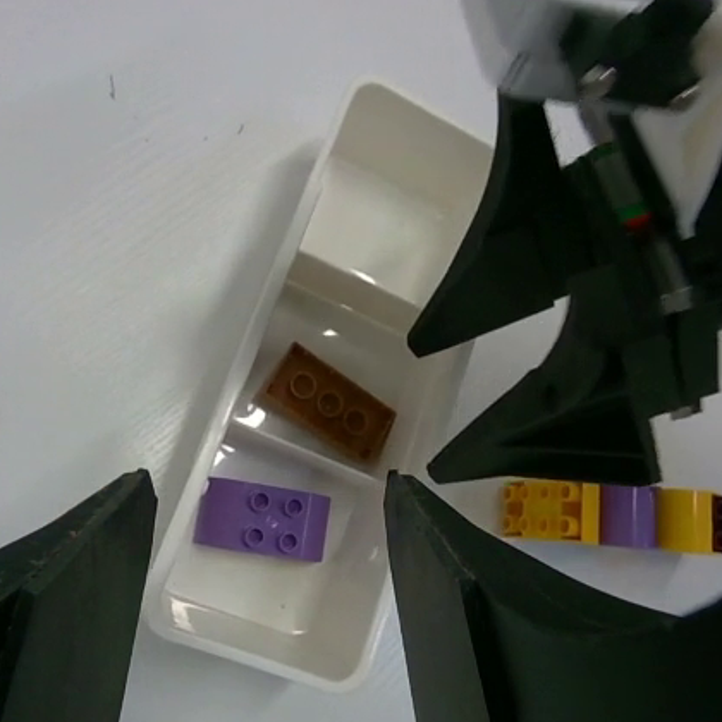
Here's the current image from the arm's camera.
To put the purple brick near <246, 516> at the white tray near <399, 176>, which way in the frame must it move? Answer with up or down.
up
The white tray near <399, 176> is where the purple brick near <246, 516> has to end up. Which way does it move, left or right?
right
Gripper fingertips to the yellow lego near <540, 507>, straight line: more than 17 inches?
Nope.
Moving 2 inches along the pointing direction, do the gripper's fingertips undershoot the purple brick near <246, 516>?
Yep.
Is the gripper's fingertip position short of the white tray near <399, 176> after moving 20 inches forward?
Nope.
